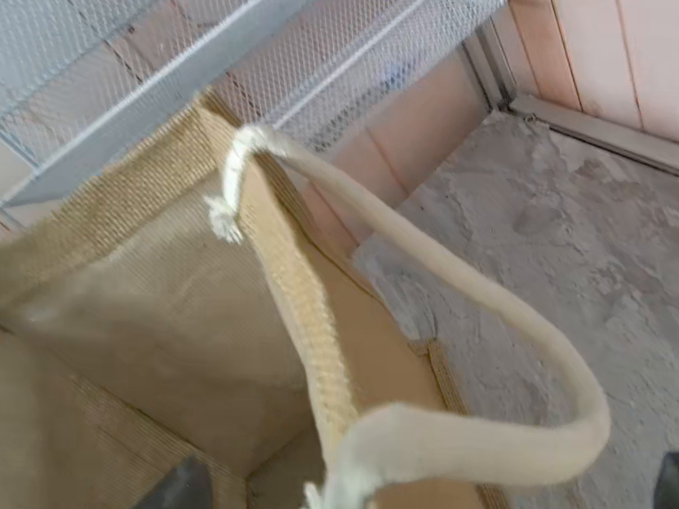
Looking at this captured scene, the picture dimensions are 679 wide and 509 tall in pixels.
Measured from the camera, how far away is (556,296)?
379 mm

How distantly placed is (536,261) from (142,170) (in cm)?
28.2

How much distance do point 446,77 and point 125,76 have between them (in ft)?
0.90

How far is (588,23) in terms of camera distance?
0.40 metres

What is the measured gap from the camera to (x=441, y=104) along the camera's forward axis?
20.60 inches

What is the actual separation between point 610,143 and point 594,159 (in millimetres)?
22

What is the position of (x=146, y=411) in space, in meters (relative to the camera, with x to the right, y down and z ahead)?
(-0.104, 0.079, 0.347)

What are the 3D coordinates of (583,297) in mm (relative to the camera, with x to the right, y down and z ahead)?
(170, 28, 366)

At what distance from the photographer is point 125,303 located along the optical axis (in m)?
0.30

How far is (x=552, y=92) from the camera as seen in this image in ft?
1.62

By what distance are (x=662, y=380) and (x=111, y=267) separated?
30.2cm

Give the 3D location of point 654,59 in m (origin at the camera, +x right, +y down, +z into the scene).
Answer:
(0.237, -0.137, 0.365)

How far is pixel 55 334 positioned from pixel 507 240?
0.31m

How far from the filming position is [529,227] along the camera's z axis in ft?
1.41

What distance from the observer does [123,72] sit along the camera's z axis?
40.8 centimetres

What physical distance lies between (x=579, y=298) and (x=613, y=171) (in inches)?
4.49

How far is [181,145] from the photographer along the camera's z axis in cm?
24.8

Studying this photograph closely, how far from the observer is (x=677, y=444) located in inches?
11.19
